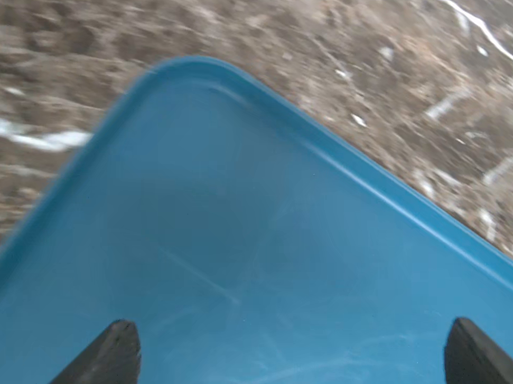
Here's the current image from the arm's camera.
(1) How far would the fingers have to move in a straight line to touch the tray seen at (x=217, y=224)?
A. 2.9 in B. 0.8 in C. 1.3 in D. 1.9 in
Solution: A
